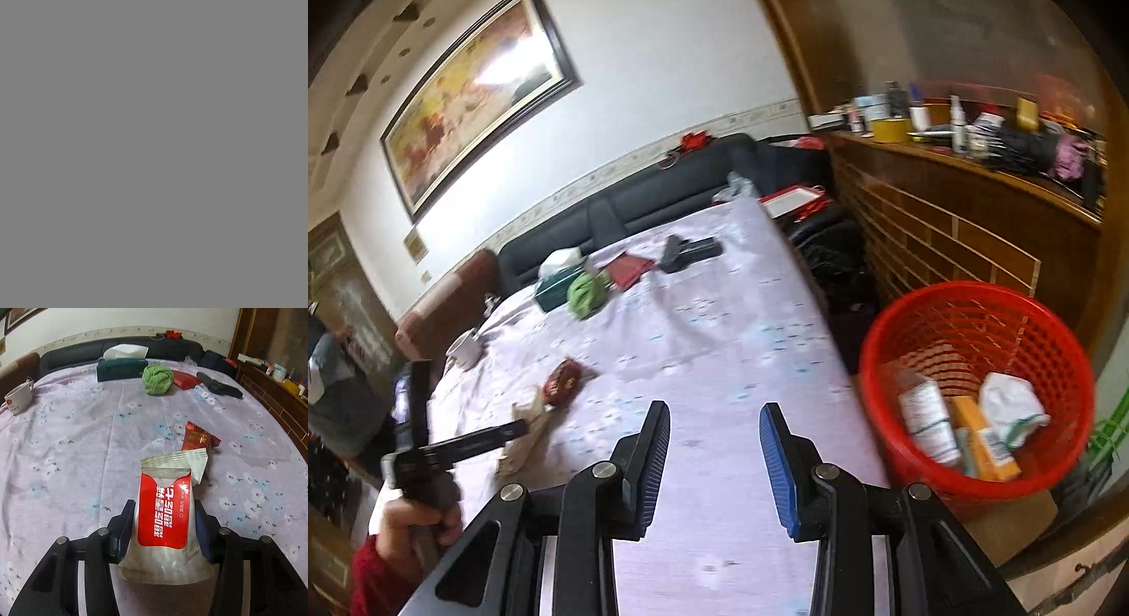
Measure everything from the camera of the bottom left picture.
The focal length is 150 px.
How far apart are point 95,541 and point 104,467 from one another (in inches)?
4.25

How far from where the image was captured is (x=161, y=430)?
216 mm

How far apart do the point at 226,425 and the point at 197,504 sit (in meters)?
0.203

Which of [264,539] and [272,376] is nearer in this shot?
[264,539]

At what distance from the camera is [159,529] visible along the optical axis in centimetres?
9.2

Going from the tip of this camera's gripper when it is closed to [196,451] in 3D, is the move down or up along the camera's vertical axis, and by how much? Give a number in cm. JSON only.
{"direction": "up", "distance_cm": 4.8}

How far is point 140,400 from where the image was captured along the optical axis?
0.896 feet

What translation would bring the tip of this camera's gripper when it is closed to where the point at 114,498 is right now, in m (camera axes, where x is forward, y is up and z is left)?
(0.012, 0.002, 0.049)

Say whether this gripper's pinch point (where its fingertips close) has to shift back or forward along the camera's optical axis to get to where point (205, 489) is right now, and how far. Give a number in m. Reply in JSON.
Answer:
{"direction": "forward", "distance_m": 0.026}

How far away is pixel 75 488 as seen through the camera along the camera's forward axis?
144 millimetres

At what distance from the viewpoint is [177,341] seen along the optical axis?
41.11 inches

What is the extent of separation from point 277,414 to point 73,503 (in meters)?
0.947

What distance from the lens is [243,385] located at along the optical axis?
0.889m

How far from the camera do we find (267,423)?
0.927 feet

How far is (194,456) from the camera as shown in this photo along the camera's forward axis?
126 mm

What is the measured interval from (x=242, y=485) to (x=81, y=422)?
26.3 cm

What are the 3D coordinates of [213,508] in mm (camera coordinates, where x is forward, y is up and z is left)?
(141, -50, -63)

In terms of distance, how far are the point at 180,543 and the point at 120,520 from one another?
4.3 centimetres

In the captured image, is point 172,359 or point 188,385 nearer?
point 188,385

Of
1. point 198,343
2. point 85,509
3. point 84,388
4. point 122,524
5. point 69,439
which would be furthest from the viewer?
point 198,343

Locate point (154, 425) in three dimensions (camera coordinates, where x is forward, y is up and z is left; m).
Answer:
(0.223, 0.057, 0.000)

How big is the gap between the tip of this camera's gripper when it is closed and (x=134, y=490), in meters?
0.037

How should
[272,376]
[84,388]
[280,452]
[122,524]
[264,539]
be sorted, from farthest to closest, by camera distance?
[272,376]
[84,388]
[280,452]
[122,524]
[264,539]

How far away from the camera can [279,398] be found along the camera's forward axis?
529 millimetres

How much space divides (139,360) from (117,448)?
0.988ft

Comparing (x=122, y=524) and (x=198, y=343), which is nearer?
(x=122, y=524)

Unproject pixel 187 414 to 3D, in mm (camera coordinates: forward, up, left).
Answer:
(255, 89, -61)
